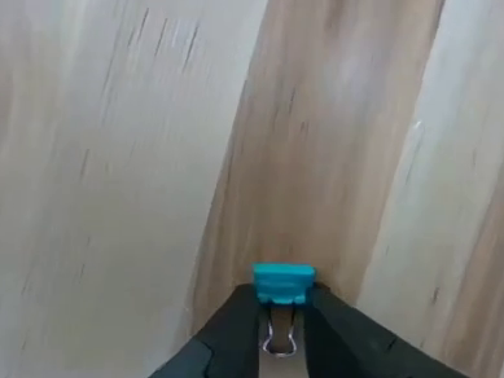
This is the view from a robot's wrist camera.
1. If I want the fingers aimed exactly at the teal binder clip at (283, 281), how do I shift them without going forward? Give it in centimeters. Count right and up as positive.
[-0.2, +0.9]
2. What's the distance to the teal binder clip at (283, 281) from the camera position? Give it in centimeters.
10.4
